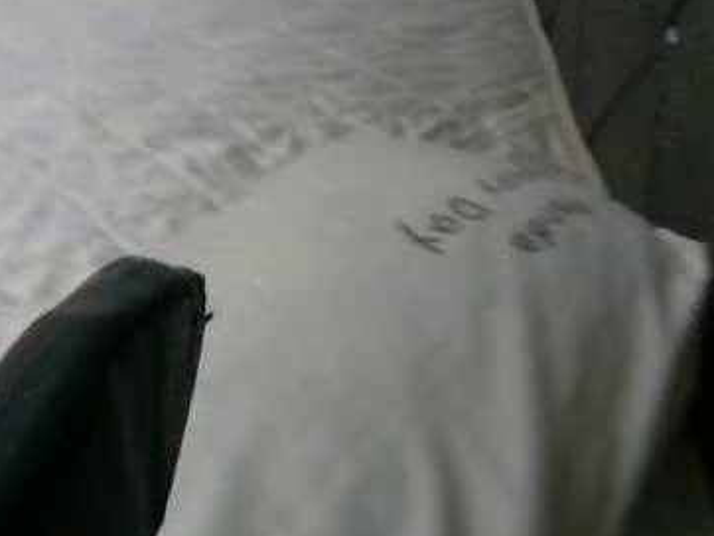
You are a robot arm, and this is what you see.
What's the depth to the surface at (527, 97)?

85.2 centimetres.

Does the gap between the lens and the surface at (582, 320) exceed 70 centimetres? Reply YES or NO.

NO.

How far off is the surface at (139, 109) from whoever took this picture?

83.5 centimetres.

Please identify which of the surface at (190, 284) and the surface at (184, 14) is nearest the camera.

The surface at (190, 284).

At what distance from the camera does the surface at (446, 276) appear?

39.5 centimetres.

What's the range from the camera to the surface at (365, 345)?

35.8 centimetres.

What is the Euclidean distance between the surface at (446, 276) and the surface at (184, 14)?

74.2 centimetres.

